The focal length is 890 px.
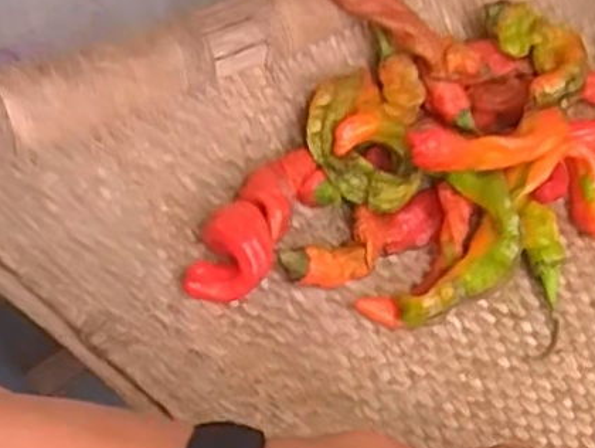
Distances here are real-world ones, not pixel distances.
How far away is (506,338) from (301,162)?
14.2cm

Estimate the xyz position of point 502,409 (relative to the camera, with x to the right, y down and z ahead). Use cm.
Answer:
(9.9, 8.9, 42.1)

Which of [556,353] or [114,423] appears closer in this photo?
[114,423]

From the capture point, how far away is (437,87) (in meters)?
0.51

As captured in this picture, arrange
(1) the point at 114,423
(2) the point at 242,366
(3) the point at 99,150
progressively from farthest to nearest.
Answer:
(3) the point at 99,150 > (2) the point at 242,366 > (1) the point at 114,423

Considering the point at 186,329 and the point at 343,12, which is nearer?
the point at 186,329

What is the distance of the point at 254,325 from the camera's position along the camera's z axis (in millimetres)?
436

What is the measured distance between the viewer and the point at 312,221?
485 mm

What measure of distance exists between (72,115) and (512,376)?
0.830ft

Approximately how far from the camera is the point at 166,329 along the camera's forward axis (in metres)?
0.41

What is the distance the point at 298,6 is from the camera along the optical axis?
1.591ft

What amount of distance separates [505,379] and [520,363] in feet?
0.05

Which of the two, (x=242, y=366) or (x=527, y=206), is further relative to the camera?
(x=527, y=206)

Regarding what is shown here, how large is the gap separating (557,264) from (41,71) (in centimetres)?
28.0

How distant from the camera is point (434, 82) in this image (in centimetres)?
50.8

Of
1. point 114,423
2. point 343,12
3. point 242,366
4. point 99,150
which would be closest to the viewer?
point 114,423

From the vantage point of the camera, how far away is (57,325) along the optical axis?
0.41 meters

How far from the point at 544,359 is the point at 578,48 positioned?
0.19 meters

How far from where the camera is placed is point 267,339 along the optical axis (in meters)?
0.43

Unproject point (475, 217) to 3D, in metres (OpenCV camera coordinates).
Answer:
(0.100, -0.004, 0.493)

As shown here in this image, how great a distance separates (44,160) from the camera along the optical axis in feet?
1.44

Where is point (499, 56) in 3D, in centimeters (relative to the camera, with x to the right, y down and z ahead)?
(12.4, -10.3, 54.5)

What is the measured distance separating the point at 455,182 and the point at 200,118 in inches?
5.67
